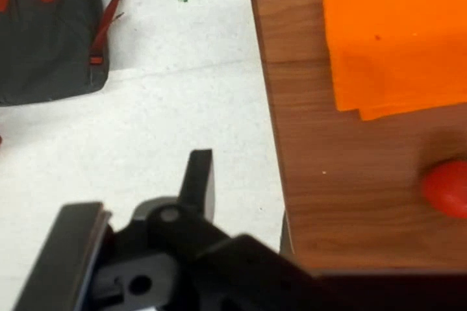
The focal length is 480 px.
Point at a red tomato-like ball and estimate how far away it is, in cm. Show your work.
Location: (445, 182)
Edge pixels: (446, 162), (451, 216)
Size in the image = sqrt((451 - 446)^2 + (216 - 162)^2) = 54 px
Actual size ≈ 4.1 cm
Distance from the camera = focal length * actual size / size in the image = 480 * 4.1 / 54 = 36.4 cm
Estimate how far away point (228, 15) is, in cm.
109.1
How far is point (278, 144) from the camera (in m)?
0.392
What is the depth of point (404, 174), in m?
0.377
